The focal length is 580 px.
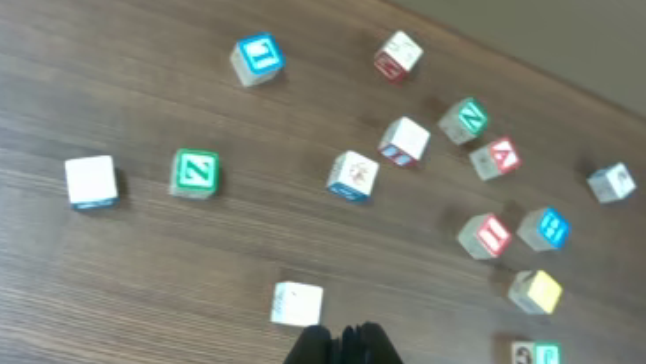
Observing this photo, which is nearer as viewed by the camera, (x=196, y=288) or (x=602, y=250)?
(x=196, y=288)

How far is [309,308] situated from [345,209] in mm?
97

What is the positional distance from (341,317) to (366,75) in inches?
8.77

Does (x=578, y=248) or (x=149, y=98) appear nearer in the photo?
(x=149, y=98)

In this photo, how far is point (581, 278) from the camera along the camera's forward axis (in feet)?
1.893

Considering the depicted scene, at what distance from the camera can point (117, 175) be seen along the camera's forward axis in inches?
17.36

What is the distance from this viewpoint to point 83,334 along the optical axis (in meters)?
0.410

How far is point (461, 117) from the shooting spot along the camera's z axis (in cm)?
53.4

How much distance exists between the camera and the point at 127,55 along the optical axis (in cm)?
46.4

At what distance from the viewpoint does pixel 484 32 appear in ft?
1.923

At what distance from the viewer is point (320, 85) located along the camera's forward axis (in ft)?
1.708

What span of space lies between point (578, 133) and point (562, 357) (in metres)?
0.240

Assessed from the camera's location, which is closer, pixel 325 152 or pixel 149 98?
pixel 149 98

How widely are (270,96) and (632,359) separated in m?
0.448

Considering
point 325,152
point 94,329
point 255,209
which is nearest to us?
point 94,329

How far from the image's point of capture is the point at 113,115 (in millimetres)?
449

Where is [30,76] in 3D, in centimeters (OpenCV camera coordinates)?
(-21.9, -7.9, 43.4)

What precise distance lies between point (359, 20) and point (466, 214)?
215 millimetres

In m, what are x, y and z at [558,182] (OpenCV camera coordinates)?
(0.249, 0.001, 0.596)

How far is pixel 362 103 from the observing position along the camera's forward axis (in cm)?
53.3

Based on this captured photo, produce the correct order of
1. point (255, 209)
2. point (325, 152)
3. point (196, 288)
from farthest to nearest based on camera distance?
point (325, 152) > point (255, 209) > point (196, 288)

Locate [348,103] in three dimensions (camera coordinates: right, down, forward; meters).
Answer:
(0.024, -0.073, 0.527)

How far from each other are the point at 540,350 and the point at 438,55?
0.297 metres
